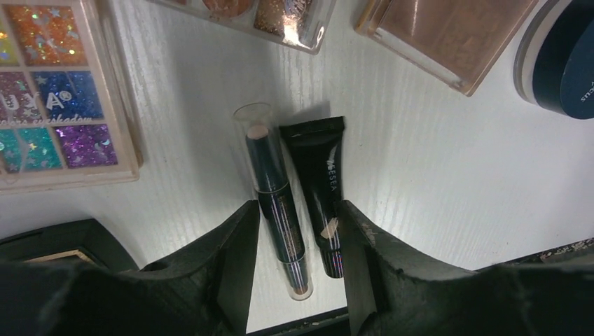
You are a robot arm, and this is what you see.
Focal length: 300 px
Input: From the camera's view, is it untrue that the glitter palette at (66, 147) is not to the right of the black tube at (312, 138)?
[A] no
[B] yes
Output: A
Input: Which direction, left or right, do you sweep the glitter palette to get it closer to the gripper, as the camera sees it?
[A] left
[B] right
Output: B
